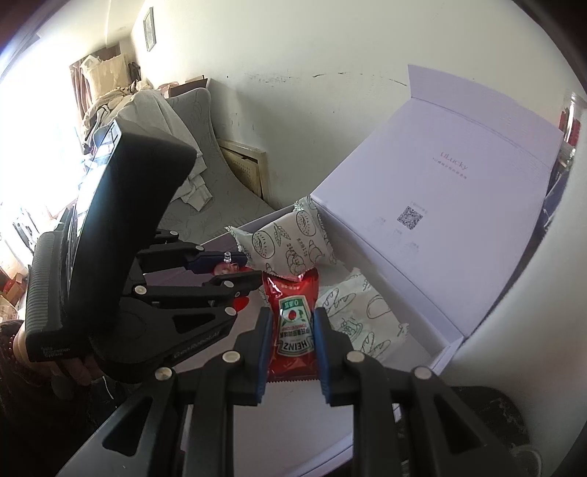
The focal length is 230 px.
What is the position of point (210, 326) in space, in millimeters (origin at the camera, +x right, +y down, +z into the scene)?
(-43, 38, 110)

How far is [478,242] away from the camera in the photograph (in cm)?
14.8

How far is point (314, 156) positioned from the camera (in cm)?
57.6

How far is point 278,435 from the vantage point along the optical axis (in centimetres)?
14.4

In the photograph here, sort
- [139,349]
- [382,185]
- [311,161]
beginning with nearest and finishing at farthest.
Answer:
[139,349], [382,185], [311,161]

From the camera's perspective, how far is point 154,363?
2.96 inches

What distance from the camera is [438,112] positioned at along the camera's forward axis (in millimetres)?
204

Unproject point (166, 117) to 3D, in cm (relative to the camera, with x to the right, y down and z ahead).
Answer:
(-42.3, -45.8, 57.1)

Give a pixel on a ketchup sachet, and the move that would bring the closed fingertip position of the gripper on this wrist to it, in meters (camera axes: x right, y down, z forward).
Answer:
(292, 323), offset (-0.001, 0.000, -0.013)

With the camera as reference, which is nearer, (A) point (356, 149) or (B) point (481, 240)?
(B) point (481, 240)

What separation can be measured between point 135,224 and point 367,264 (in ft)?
0.667

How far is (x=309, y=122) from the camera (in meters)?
0.514

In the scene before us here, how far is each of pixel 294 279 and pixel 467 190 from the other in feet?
0.620

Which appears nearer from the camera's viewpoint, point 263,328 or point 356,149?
point 263,328

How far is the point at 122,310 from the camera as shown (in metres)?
0.082

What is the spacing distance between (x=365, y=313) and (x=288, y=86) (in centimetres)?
58.9

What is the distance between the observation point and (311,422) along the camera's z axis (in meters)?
0.150

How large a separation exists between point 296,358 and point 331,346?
0.094 ft
